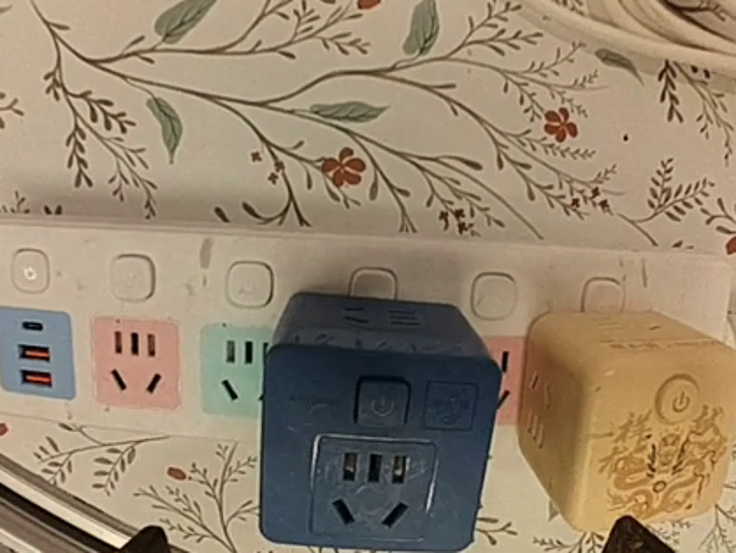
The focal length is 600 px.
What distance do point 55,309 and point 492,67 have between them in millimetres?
190

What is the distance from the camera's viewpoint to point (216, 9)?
0.701 feet

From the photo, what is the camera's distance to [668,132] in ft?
0.751

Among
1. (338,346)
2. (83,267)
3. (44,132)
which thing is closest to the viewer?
(338,346)

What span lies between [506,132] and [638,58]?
6.9cm

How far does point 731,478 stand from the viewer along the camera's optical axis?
0.842ft

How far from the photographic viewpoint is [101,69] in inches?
8.45

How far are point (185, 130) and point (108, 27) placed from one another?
56 mm

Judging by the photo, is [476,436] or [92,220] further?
[92,220]

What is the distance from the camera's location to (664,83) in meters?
0.226

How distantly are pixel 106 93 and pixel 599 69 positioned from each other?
0.659ft

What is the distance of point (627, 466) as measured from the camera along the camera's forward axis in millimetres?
153

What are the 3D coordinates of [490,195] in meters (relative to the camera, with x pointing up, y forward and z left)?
(0.031, 0.229, -0.048)

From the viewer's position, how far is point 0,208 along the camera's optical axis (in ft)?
0.723

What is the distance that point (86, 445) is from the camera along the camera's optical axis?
23.8 centimetres

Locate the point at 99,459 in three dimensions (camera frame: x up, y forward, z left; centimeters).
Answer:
(-8.1, 23.9, 11.8)

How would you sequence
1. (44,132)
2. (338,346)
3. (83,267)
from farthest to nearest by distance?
(44,132) > (83,267) > (338,346)

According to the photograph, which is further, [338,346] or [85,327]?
[85,327]

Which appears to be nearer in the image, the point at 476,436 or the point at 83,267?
the point at 476,436

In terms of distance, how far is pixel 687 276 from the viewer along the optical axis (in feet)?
0.678

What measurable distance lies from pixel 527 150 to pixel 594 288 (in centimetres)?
6.2

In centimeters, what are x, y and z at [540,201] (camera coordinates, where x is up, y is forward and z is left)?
(3.0, 23.1, -6.9)

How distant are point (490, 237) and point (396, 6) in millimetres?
99
